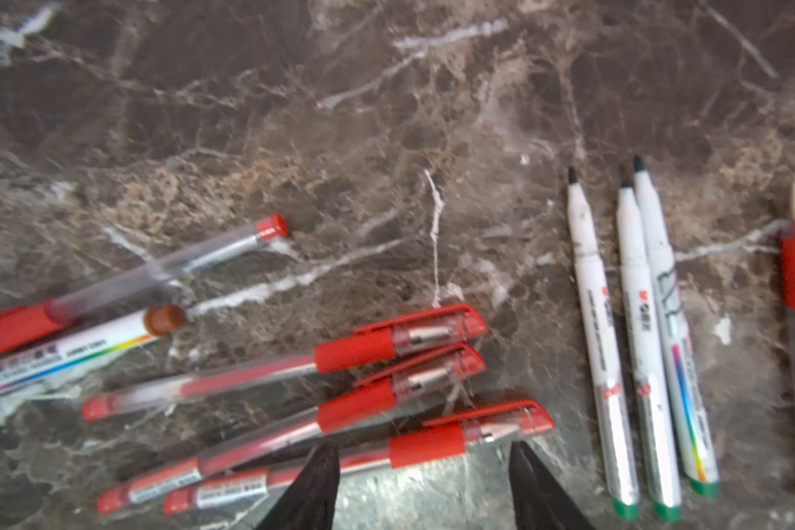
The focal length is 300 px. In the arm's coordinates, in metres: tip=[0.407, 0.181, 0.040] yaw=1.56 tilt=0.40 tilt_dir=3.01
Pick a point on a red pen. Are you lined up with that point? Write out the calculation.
Red pen: pixel (441, 368)
Where the gripper would land: (416, 404)
Offset right in the image ≈ 0.009 m
Offset up in the image ≈ 0.013 m
Image right, in the arm's axes = (cos(yaw), sin(yaw)) = (cos(1.56), sin(1.56)) = (0.011, 1.000)
Image up, in the arm's axes = (-sin(yaw), cos(yaw)) = (-1.000, 0.011)
Move = offset right · image right + offset up · image up = 0.009 · (0.011, 1.000) + 0.013 · (-1.000, 0.011) = (-0.013, 0.009) m
Target = tip + move = (0.407, 0.181) + (-0.013, 0.009) = (0.394, 0.190) m
Distance to move = √((-0.013)² + 0.009²) = 0.016 m
Lined up (within 0.02 m)? 0.016 < 0.02, so yes
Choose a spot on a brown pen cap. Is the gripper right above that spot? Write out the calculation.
Brown pen cap: pixel (164, 318)
Where the gripper would land: (416, 404)
Offset right in the image ≈ -0.090 m
Offset up in the image ≈ 0.032 m
Image right, in the arm's axes = (cos(yaw), sin(yaw)) = (cos(1.56), sin(1.56)) = (0.011, 1.000)
Image up, in the arm's axes = (-sin(yaw), cos(yaw)) = (-1.000, 0.011)
Move = offset right · image right + offset up · image up = -0.090 · (0.011, 1.000) + 0.032 · (-1.000, 0.011) = (-0.033, -0.090) m
Target = tip + move = (0.407, 0.181) + (-0.033, -0.090) = (0.374, 0.091) m
Distance to move = √((-0.033)² + (-0.090)²) = 0.096 m
Lined up (within 0.02 m)? 0.096 ≥ 0.02, so no
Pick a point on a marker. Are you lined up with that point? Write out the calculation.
Marker: pixel (686, 401)
Where the gripper would land: (416, 404)
Offset right in the image ≈ 0.109 m
Offset up in the image ≈ -0.003 m
Image right, in the arm's axes = (cos(yaw), sin(yaw)) = (cos(1.56), sin(1.56)) = (0.011, 1.000)
Image up, in the arm's axes = (-sin(yaw), cos(yaw)) = (-1.000, 0.011)
Move = offset right · image right + offset up · image up = 0.109 · (0.011, 1.000) + (-0.003) · (-1.000, 0.011) = (0.004, 0.109) m
Target = tip + move = (0.407, 0.181) + (0.004, 0.109) = (0.411, 0.290) m
Distance to move = √(0.004² + 0.109²) = 0.109 m
Lined up (within 0.02 m)? 0.109 ≥ 0.02, so no
